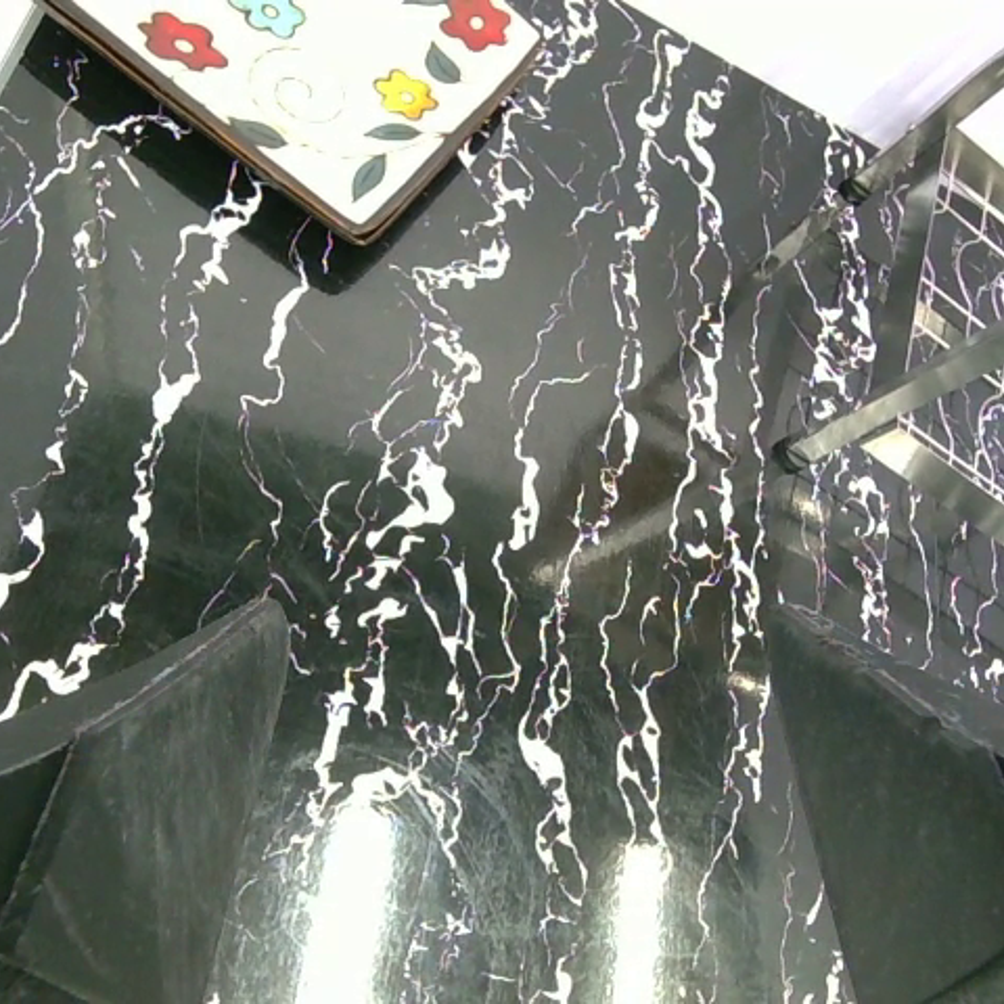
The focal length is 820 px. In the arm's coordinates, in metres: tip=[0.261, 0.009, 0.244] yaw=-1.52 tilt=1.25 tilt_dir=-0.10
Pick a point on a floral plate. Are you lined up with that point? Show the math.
Floral plate: at (321, 84)
Where the gripper would land if lowered vertically: (308, 721)
Error right in the image ~ -0.035 m
Error up in the image ~ 0.319 m
Image right, in the arm's axes = (cos(yaw), sin(yaw)) = (cos(-1.52), sin(-1.52)) = (0.051, -0.999)
Image up, in the arm's axes = (-sin(yaw), cos(yaw)) = (0.999, 0.051)
Move = error right * image right + error up * image up = -0.035 * (0.051, -0.999) + 0.319 * (0.999, 0.051) = (0.317, 0.051) m
Target = tip + move = (0.261, 0.009) + (0.317, 0.051) = (0.578, 0.060) m
Distance to move = sqrt(0.317**2 + 0.051**2) = 0.321 m
Lined up (within 0.02 m)? 0.321 >= 0.02, so no
